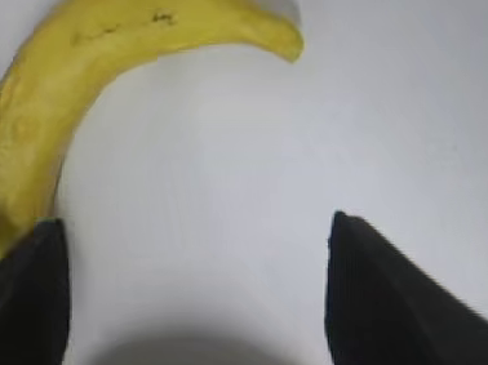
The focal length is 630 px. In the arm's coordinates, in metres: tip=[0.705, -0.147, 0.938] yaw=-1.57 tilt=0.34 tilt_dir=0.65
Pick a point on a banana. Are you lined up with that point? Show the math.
Banana: pixel (76, 97)
Where the gripper would land: (260, 143)
Error right in the picture ≈ -0.064 m
Error up in the picture ≈ 0.021 m
Picture right, in the arm's axes = (cos(yaw), sin(yaw)) = (cos(-1.57), sin(-1.57)) = (0.001, -1.000)
Picture up, in the arm's axes = (-sin(yaw), cos(yaw)) = (1.000, 0.001)
Move = error right * picture right + error up * picture up = -0.064 * (0.001, -1.000) + 0.021 * (1.000, 0.001) = (0.021, 0.064) m
New position = tip + move = (0.705, -0.147) + (0.021, 0.064) = (0.726, -0.083) m
Distance to move = sqrt(0.021^2 + 0.064^2) = 0.067 m
Lined up (within 0.02 m)? 0.067 >= 0.02, so no
